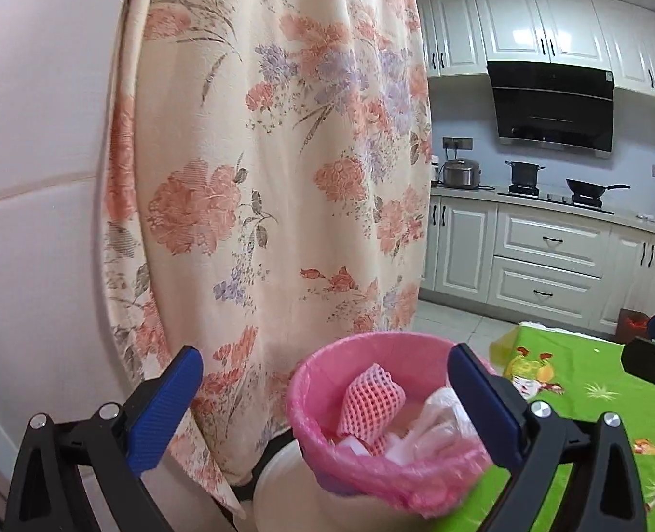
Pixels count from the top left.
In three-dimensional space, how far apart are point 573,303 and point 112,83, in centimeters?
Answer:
202.6
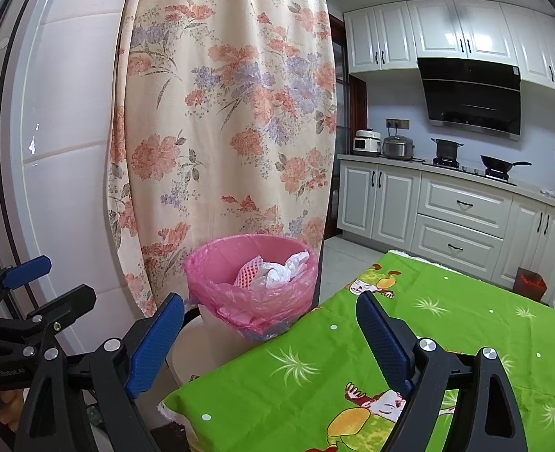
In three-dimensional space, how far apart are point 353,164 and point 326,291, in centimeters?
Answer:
112.2
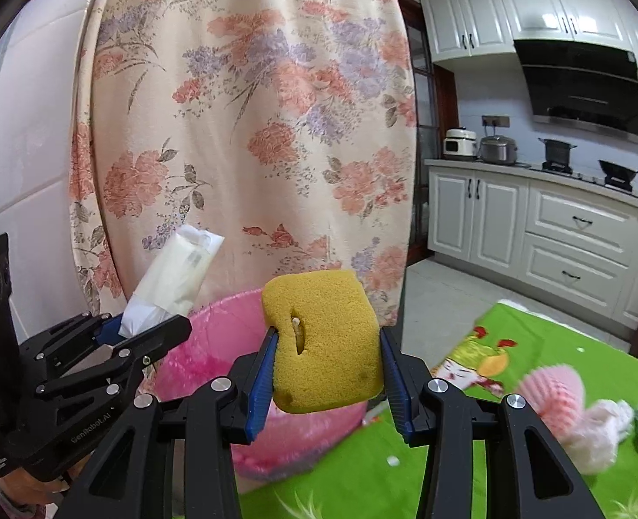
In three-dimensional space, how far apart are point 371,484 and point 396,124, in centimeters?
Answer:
63.9
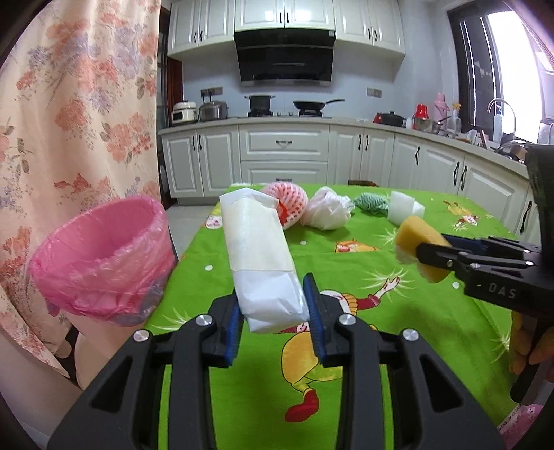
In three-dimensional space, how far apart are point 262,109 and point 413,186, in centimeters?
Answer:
141.9
